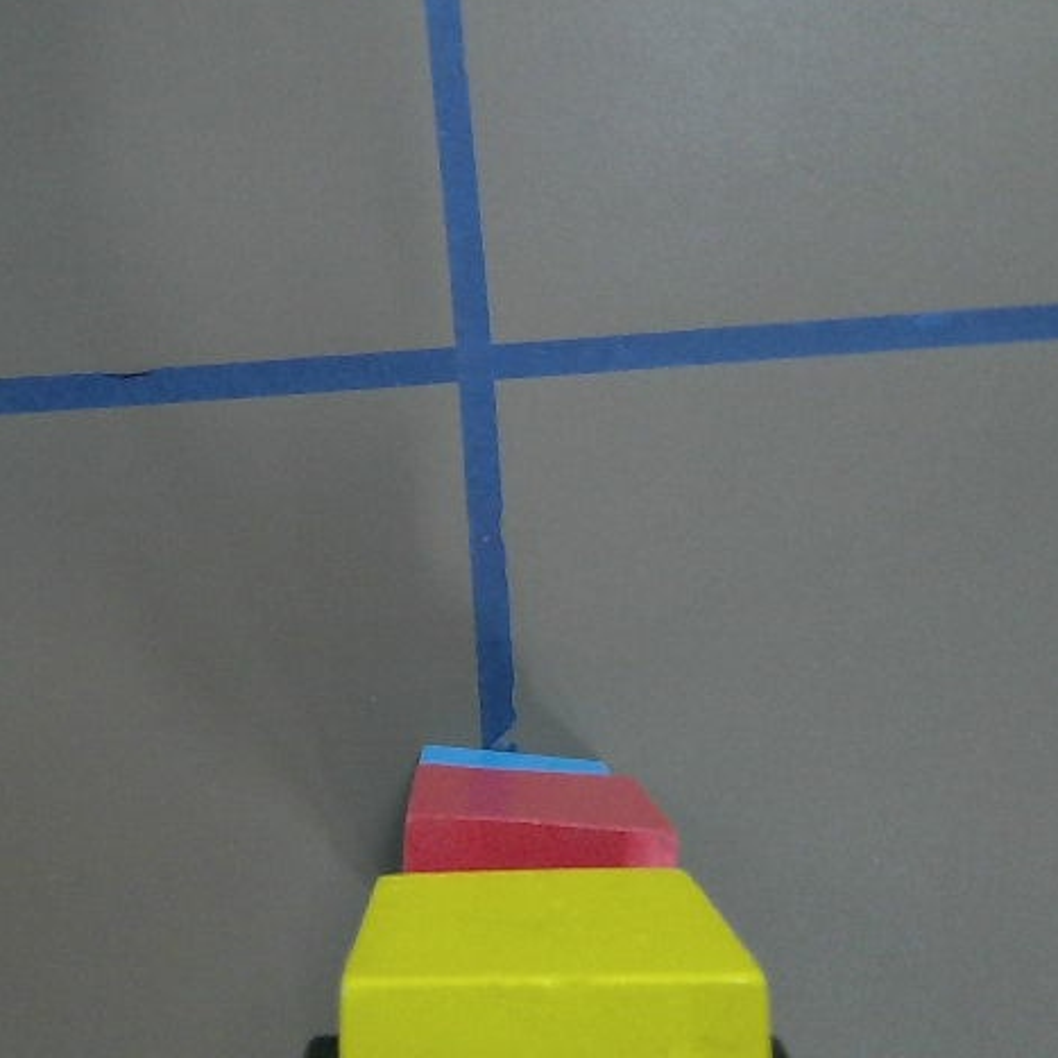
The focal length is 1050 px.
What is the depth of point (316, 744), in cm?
28.7
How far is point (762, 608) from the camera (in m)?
0.287
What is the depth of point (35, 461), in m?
0.290
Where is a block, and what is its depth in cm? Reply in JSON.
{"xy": [526, 961], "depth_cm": 13.8}
